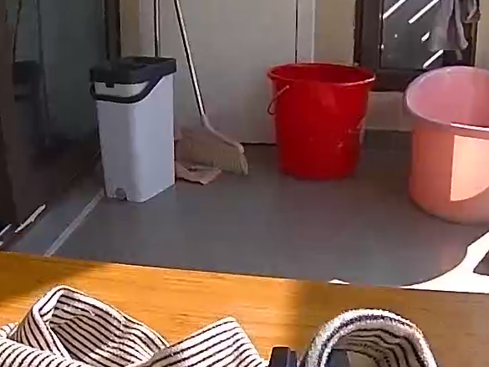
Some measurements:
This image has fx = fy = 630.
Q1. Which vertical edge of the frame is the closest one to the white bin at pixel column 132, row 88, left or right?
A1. left

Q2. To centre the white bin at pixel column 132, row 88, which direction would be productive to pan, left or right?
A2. left

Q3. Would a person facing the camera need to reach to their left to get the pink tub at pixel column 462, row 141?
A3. yes

